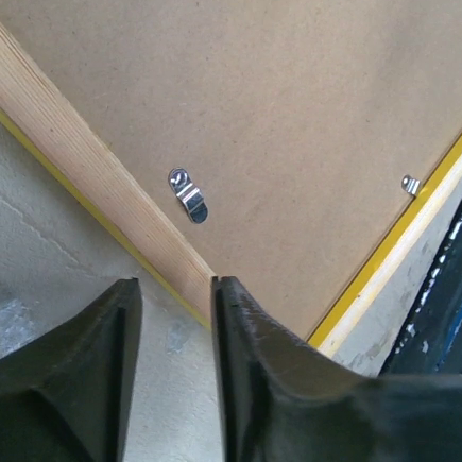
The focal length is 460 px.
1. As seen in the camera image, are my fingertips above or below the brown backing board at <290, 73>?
below
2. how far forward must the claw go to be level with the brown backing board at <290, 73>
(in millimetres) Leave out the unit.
80
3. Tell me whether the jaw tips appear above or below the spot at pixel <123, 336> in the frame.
above
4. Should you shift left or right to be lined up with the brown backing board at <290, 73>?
right
